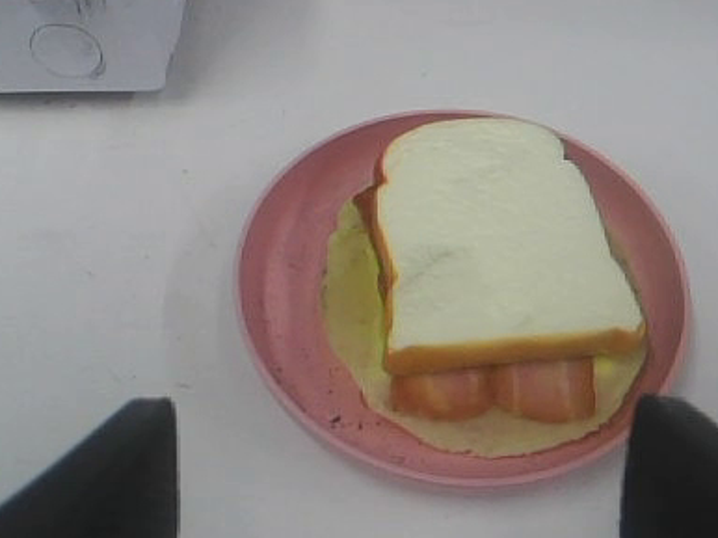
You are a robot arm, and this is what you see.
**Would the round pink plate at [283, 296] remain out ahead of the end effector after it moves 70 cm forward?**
No

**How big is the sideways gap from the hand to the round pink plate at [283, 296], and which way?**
Left by 5.0 cm

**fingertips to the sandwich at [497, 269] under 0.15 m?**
No

